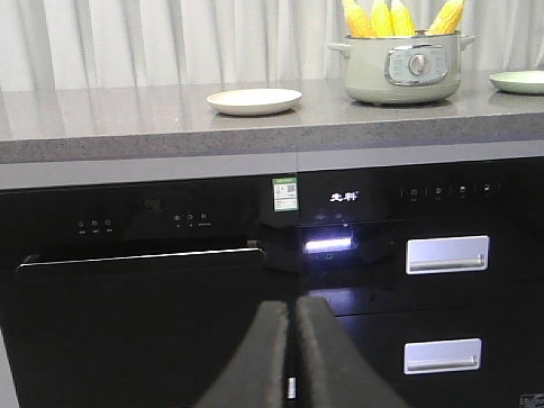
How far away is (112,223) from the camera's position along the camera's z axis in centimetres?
104.3

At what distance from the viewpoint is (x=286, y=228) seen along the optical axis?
3.499 feet

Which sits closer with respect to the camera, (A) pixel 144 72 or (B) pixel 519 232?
(B) pixel 519 232

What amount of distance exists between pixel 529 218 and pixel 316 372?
111.2 cm

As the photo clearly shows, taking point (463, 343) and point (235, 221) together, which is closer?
point (235, 221)

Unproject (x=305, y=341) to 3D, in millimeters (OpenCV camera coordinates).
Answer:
(6, 24, 98)

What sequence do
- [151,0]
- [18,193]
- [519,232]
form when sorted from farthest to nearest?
[151,0], [519,232], [18,193]

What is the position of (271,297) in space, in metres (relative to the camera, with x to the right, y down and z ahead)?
(-0.001, 0.186, 1.111)

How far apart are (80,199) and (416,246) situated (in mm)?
640

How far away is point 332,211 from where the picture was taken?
1059mm

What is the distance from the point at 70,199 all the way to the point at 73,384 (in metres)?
0.392

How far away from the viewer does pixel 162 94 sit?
1.403 metres

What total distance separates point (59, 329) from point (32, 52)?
0.857 m

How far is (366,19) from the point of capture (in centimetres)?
112.7

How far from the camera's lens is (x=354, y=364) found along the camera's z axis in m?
0.089

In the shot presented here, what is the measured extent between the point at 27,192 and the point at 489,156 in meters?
0.842

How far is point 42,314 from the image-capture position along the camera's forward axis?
3.559ft

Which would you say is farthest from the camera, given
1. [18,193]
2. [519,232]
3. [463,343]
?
[463,343]

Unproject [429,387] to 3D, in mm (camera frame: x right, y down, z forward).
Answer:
(342, 397, 1212)

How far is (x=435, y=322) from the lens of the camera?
1.155 m

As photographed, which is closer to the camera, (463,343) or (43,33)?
(463,343)

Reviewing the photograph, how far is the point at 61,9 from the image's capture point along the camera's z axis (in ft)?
4.970

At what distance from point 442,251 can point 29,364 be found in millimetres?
840
